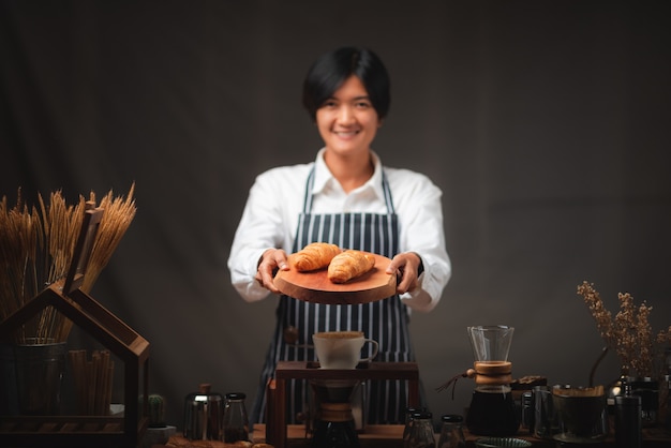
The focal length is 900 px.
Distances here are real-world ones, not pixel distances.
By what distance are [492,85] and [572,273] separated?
3.48 ft

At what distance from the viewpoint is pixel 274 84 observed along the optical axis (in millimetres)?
4668

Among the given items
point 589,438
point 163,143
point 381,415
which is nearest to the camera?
point 589,438

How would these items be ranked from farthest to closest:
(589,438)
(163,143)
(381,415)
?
(163,143)
(381,415)
(589,438)

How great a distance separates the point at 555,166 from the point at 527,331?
86 cm

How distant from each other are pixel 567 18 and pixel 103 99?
7.85ft

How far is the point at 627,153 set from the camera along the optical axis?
4.62 meters

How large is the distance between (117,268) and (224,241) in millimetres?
556

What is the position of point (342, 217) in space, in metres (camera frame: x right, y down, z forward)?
(0.03, -0.03, 3.57)

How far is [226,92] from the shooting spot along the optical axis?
464 cm

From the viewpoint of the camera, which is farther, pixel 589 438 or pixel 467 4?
pixel 467 4

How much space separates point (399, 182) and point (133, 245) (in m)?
1.59

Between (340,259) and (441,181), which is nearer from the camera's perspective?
(340,259)

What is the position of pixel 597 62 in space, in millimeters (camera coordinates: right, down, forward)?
(1342, -826, 4629)

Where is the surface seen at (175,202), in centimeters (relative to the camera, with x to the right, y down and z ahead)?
(-82, -11, 462)

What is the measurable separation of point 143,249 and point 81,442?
2.53 m

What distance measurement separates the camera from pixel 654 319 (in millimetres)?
4578

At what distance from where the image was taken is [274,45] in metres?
4.66

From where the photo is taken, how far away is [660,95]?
15.1 feet

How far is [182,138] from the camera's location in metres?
4.61

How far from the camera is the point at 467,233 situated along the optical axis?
471cm

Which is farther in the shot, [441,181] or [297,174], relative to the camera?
[441,181]

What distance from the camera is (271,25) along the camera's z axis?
464 cm
